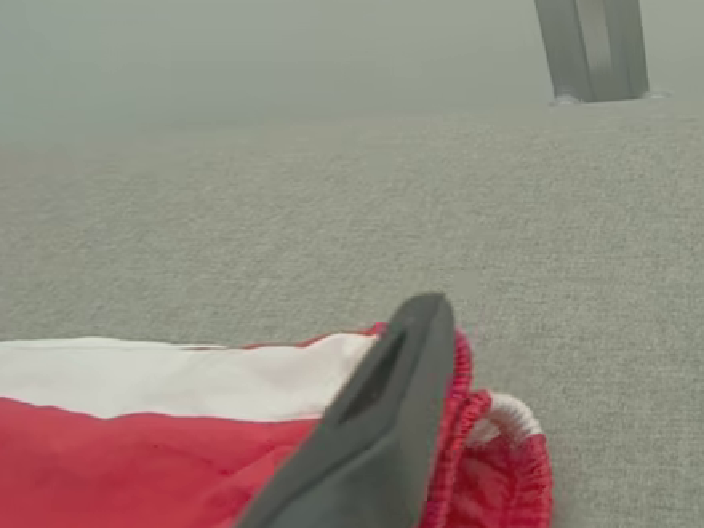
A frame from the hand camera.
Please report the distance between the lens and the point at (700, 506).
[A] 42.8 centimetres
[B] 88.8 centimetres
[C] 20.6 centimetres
C

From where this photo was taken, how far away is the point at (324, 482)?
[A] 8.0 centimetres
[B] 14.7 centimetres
A

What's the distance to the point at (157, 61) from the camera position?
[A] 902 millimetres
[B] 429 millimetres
A

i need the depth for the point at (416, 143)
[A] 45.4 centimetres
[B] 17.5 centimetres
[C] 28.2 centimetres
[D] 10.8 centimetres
A

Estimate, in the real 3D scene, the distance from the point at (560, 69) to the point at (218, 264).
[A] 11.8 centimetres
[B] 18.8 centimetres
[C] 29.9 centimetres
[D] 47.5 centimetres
D

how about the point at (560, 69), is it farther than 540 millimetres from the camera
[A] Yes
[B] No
A

